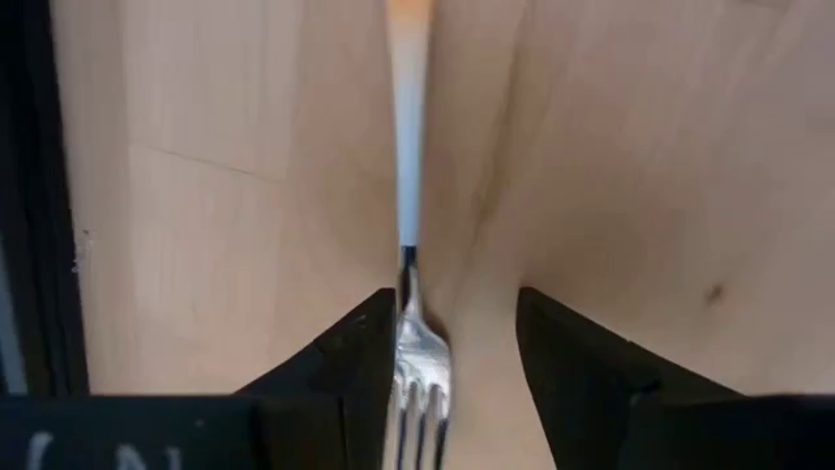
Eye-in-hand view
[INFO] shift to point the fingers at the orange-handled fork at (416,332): 1 centimetre left and 1 centimetre down
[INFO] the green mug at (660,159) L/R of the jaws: not found
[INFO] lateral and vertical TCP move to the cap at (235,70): not in view
